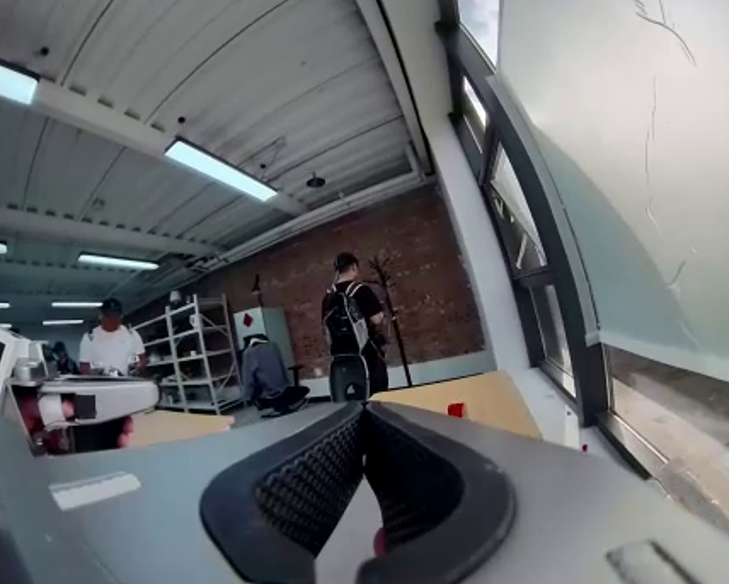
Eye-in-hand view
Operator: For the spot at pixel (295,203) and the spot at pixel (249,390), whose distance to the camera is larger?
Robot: The spot at pixel (295,203).
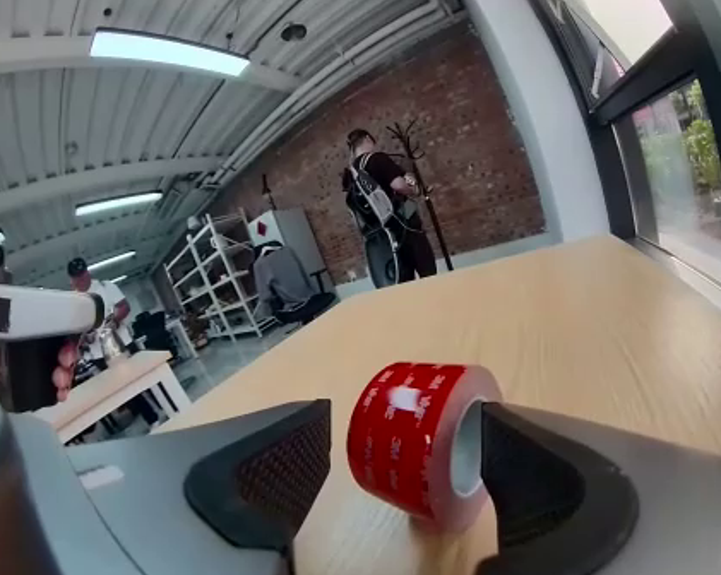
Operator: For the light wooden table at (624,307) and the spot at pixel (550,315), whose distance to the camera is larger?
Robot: The spot at pixel (550,315).
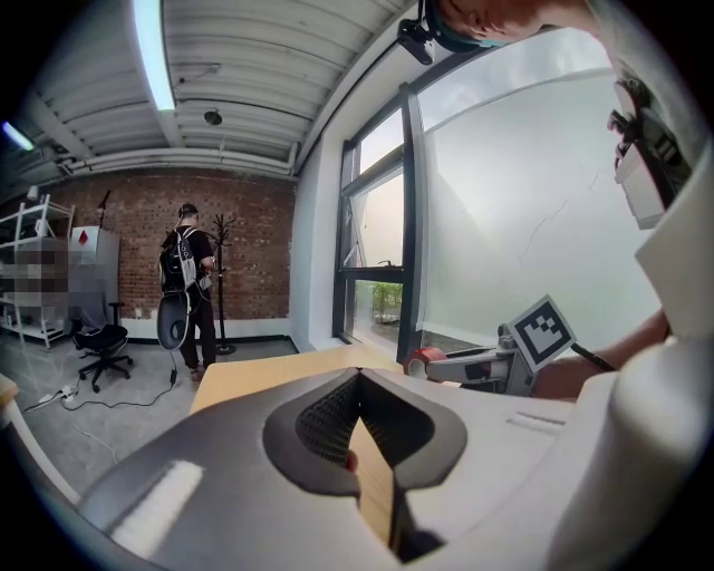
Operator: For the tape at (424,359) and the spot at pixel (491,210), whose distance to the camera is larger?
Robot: The spot at pixel (491,210).
